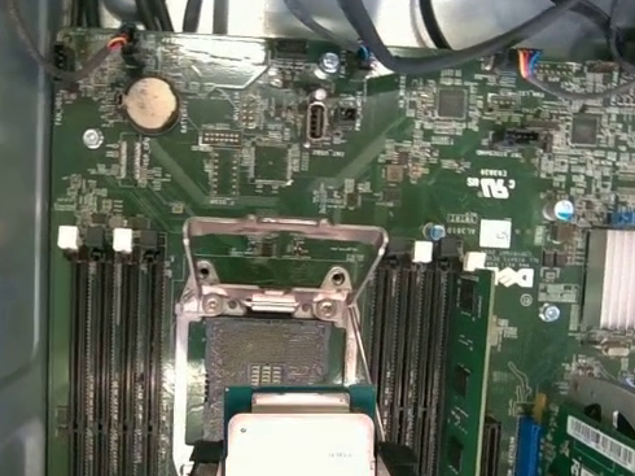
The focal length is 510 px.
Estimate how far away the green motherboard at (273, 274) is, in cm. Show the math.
Physical size ≈ 22.7 cm
Edge pixels: (51, 272), (583, 279)
Size in pixels = √((583 − 51)² + (279 − 272)²) = 532 px
Distance = focal length × physical size / size in pixels = 510 × 22.7 / 532 = 21.8 cm
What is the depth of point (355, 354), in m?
0.22
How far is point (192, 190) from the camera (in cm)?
21.2
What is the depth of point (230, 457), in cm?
14.1
